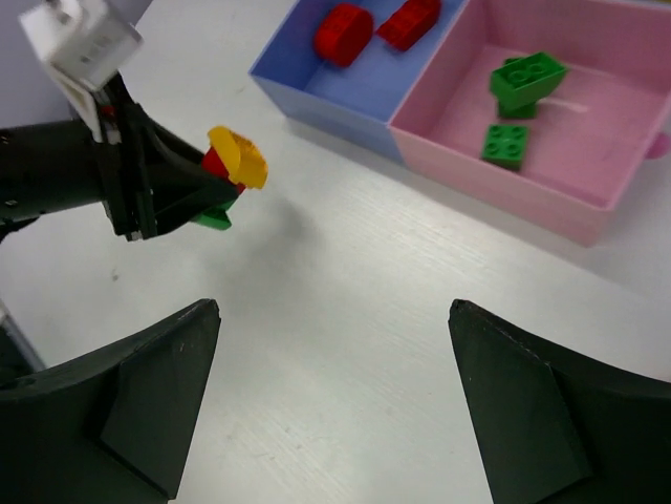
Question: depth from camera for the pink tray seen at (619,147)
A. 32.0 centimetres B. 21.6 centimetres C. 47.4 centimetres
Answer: A. 32.0 centimetres

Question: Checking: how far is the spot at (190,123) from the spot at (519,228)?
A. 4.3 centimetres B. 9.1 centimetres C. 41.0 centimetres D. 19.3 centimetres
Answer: C. 41.0 centimetres

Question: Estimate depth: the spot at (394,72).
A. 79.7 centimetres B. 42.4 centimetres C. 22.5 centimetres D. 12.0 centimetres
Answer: B. 42.4 centimetres

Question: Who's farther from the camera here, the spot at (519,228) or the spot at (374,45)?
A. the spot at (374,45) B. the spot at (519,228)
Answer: A. the spot at (374,45)

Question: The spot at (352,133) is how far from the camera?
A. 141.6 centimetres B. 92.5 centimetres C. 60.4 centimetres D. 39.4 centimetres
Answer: D. 39.4 centimetres

